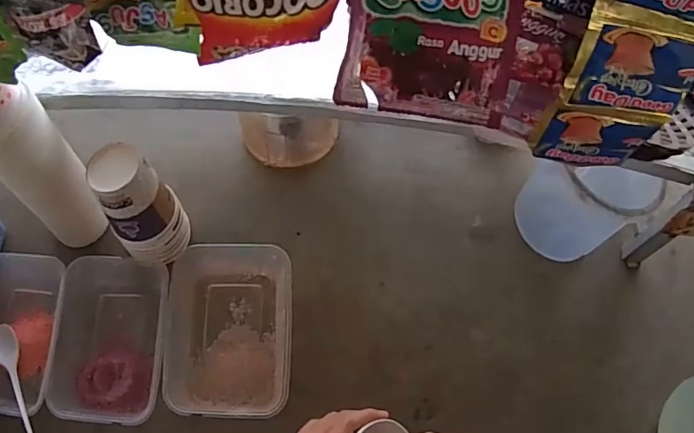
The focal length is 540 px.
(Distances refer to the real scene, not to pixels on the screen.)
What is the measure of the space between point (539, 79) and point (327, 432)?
0.305 metres

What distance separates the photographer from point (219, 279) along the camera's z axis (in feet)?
1.825

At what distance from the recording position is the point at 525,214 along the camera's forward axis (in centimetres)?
59.4

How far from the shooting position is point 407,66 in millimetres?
225

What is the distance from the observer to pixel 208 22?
19.7 centimetres

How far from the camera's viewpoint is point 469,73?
0.746 ft

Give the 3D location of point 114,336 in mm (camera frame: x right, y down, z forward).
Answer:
(-242, 119, 517)

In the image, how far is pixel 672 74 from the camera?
0.871 ft

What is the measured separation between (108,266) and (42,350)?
0.386ft

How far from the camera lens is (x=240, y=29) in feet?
0.662

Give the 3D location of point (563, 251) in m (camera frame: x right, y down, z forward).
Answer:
(0.249, 0.033, 0.589)

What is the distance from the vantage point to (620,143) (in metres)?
0.343

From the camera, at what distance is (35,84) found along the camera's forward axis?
44.0 centimetres

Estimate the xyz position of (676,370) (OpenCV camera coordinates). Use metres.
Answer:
(0.409, 0.167, 0.558)
